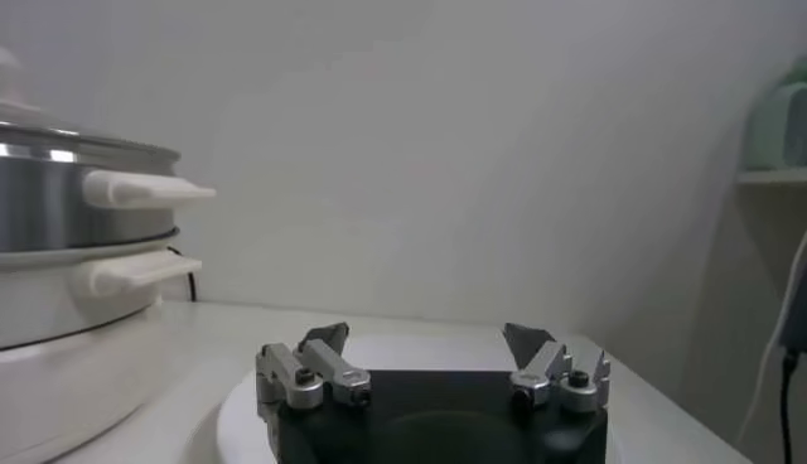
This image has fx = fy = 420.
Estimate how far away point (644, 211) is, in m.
0.669
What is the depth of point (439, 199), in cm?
65.3
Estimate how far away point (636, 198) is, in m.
0.665
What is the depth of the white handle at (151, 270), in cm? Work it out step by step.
Real size: about 9.1 cm
Opposite edges: (70, 283), (201, 263)
Apparent size = sqrt((201 - 70)^2 + (283 - 263)^2) = 133 px
Depth = focal length * real size / apparent size = 420 * 9.1 / 133 = 28.7 cm
